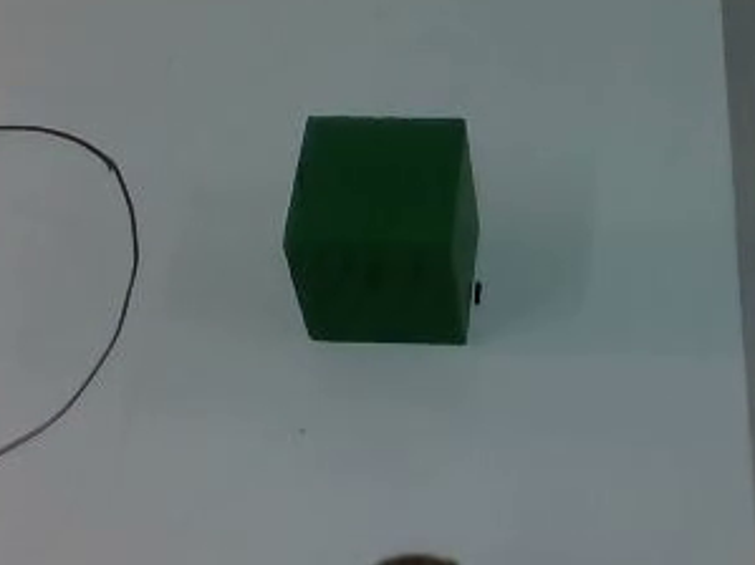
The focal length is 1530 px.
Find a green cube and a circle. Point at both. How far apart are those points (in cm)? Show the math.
Green cube: pixel (382, 228), depth ≈ 43.2 cm
Circle: pixel (127, 266), depth ≈ 49.6 cm
Difference across the image ≈ 8.9 cm
Depth difference = 49.6 − 43.2 = 6.4 cm
Straight-line distance = √(difference across the image² + depth difference²) = √(8.9² + 6.4²) = 11.0 cm
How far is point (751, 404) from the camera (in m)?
0.45
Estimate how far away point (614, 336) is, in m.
0.46
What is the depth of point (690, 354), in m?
0.46
